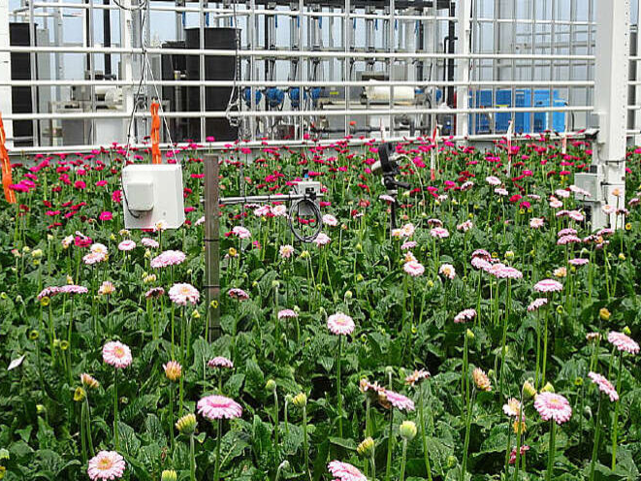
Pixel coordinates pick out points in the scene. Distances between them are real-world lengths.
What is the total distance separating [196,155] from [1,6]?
102 inches

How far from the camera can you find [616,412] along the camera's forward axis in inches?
80.8

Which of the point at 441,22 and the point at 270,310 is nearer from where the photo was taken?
the point at 270,310

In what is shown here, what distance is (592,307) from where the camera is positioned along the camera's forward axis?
10.3ft

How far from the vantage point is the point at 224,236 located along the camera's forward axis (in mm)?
4140

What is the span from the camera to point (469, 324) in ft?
9.92

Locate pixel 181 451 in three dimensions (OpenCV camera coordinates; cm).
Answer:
(-28, 42, 201)

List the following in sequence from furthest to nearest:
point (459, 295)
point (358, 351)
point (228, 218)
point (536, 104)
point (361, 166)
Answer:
point (536, 104) → point (361, 166) → point (228, 218) → point (459, 295) → point (358, 351)

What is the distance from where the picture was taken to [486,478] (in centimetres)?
203

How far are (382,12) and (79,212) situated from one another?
12.5m

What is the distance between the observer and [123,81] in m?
7.79

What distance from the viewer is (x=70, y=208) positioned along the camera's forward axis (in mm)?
4091

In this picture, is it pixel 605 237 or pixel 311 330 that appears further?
pixel 605 237

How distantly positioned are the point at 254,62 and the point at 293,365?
968cm

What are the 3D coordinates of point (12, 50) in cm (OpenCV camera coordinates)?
(-242, -149, 794)

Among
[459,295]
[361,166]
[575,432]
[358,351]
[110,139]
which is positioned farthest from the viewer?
[110,139]

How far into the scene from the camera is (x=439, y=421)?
223 cm

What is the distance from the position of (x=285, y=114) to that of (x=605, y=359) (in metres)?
6.90

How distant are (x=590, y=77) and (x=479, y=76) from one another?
89.7 inches

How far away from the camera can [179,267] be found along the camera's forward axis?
3.67 metres

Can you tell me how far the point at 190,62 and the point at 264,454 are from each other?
29.4ft

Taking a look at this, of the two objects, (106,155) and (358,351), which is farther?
(106,155)

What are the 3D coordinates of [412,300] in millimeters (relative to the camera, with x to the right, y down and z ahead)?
(259, 168, 2850)
